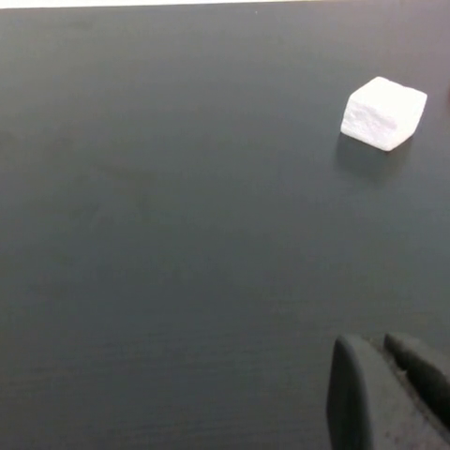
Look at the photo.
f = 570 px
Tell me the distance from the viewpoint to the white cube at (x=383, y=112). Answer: The estimated depth of the white cube at (x=383, y=112) from the camera is 35.1 centimetres.
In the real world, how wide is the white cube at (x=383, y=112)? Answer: The white cube at (x=383, y=112) is roughly 4.6 centimetres across.
